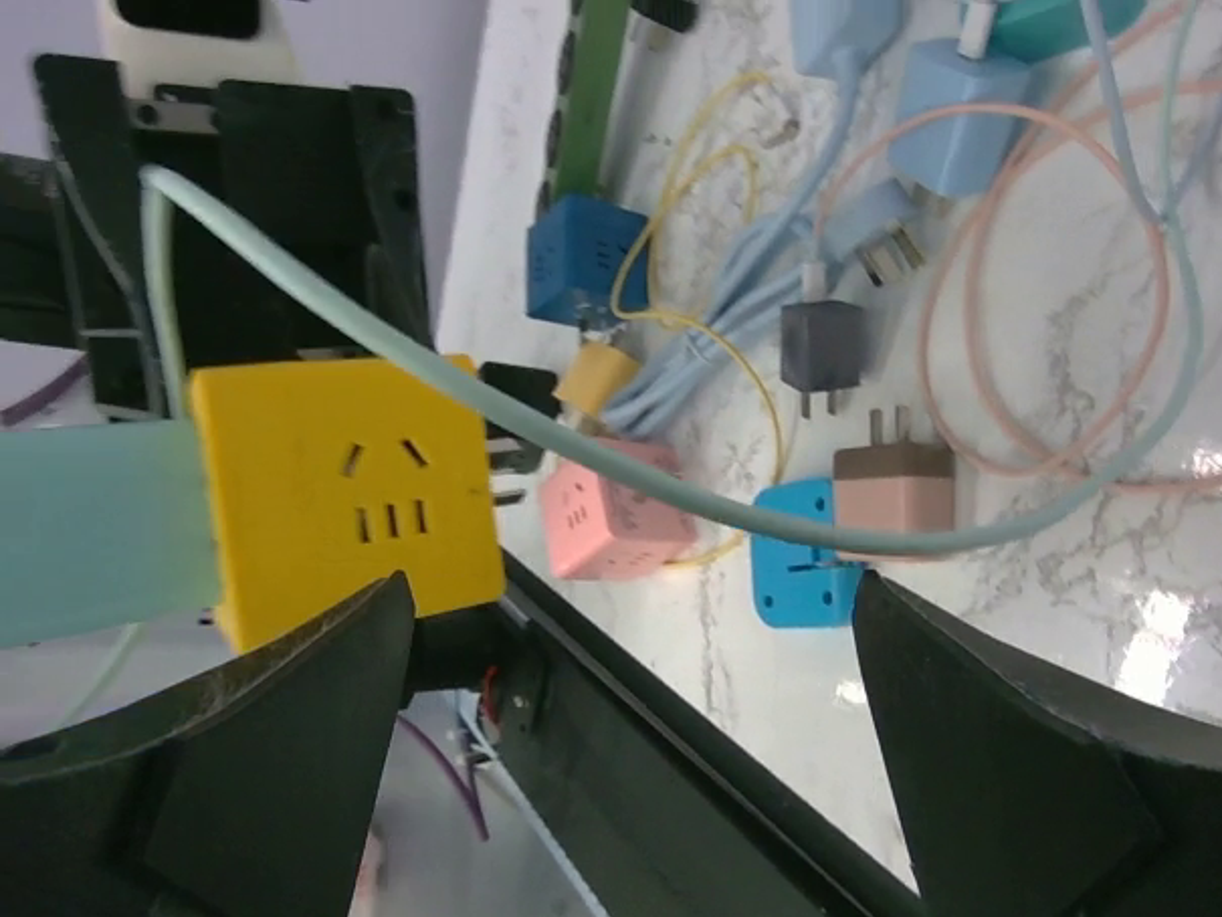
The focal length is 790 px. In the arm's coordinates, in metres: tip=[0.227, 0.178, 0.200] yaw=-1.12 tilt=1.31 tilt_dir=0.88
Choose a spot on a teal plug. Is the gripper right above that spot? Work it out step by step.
Teal plug: pixel (1039, 27)
Going straight down, the gripper lands at: (1122, 611)
Error right in the picture: about 0.015 m (measured parallel to the ground, though from here the point appears left of the landing spot)
Error up in the picture: about 0.191 m
Picture right, in the arm's axes = (cos(yaw), sin(yaw)) = (cos(-1.12), sin(-1.12)) = (0.436, -0.900)
Picture up, in the arm's axes = (-sin(yaw), cos(yaw)) = (0.900, 0.436)
Move = error right * picture right + error up * picture up = 0.015 * (0.436, -0.900) + 0.191 * (0.900, 0.436) = (0.178, 0.070) m
Goal = tip + move = (0.227, 0.178) + (0.178, 0.070) = (0.405, 0.248) m
Distance to move = sqrt(0.178^2 + 0.070^2) = 0.191 m
Lined up (within 0.02 m)? 0.191 >= 0.02, so no
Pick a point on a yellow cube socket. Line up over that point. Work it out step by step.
Yellow cube socket: pixel (348, 471)
Going straight down, the gripper lands at: (1122, 611)
Error right in the picture: about -0.044 m
Error up in the picture: about 0.027 m
Picture right, in the arm's axes = (cos(yaw), sin(yaw)) = (cos(-1.12), sin(-1.12)) = (0.436, -0.900)
Picture up, in the arm's axes = (-sin(yaw), cos(yaw)) = (0.900, 0.436)
Move = error right * picture right + error up * picture up = -0.044 * (0.436, -0.900) + 0.027 * (0.900, 0.436) = (0.005, 0.051) m
Goal = tip + move = (0.227, 0.178) + (0.005, 0.051) = (0.232, 0.229) m
Distance to move = sqrt(0.005^2 + 0.051^2) = 0.051 m
Already lined up (within 0.02 m)? 0.051 >= 0.02, so no
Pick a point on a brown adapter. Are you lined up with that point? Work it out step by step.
Brown adapter: pixel (895, 485)
Going straight down, the gripper lands at: (1122, 611)
Error right in the picture: about -0.061 m
Error up in the picture: about 0.048 m
Picture right, in the arm's axes = (cos(yaw), sin(yaw)) = (cos(-1.12), sin(-1.12)) = (0.436, -0.900)
Picture up, in the arm's axes = (-sin(yaw), cos(yaw)) = (0.900, 0.436)
Move = error right * picture right + error up * picture up = -0.061 * (0.436, -0.900) + 0.048 * (0.900, 0.436) = (0.017, 0.076) m
Goal = tip + move = (0.227, 0.178) + (0.017, 0.076) = (0.244, 0.254) m
Distance to move = sqrt(0.017^2 + 0.076^2) = 0.078 m
Lined up (within 0.02 m)? 0.078 >= 0.02, so no
